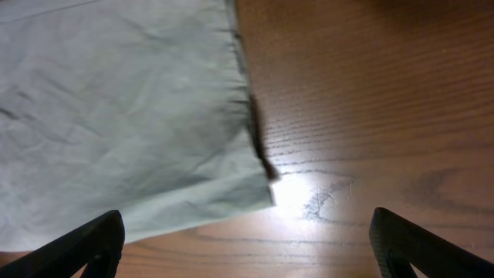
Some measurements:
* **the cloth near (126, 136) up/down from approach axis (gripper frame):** Down 3.8 centimetres
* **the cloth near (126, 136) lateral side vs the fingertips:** Left
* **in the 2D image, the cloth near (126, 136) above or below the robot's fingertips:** Above
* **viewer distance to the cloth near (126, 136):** 26.6 centimetres
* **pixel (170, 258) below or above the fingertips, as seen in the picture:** Below
